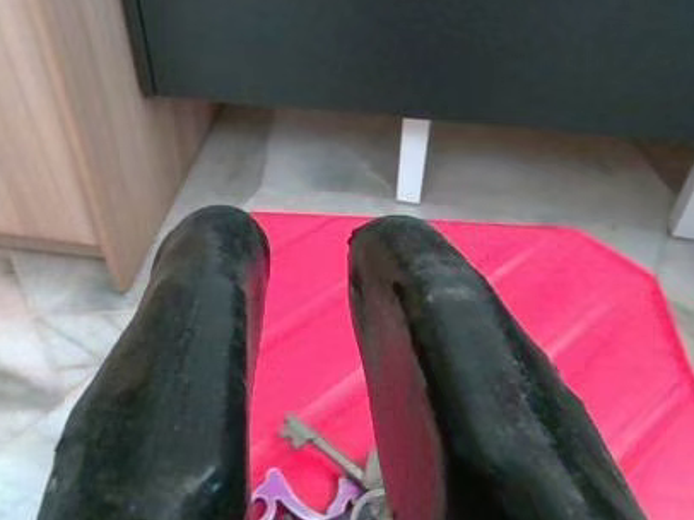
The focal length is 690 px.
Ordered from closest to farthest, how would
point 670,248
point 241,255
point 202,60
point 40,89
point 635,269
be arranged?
point 241,255
point 635,269
point 40,89
point 202,60
point 670,248

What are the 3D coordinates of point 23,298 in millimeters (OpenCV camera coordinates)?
(-452, 54, 924)

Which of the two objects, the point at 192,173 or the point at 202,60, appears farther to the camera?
the point at 192,173

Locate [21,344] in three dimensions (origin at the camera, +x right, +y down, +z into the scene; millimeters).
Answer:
(-428, 112, 872)

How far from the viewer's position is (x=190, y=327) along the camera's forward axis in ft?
0.213

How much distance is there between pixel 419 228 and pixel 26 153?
2.626ft

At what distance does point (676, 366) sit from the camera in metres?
0.343

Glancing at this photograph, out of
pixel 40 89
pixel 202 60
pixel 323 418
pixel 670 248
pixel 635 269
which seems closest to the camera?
pixel 323 418

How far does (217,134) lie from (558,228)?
35.18 inches

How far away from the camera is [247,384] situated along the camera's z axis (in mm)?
64

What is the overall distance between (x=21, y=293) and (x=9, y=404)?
7.18 inches

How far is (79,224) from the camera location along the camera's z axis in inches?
33.68

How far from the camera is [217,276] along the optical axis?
0.244 feet

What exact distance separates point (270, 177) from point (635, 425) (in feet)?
2.850

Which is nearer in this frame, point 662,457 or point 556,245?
point 662,457

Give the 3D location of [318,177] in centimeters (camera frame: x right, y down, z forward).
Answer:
(-5.0, -13.5, 112.2)

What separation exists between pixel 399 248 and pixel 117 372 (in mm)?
37

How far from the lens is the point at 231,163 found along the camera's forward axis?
45.03 inches

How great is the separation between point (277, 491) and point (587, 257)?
212 mm

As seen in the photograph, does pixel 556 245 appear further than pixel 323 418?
Yes

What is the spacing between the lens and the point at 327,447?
288 mm

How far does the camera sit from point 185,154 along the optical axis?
108.1cm

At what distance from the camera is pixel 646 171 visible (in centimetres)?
115.1
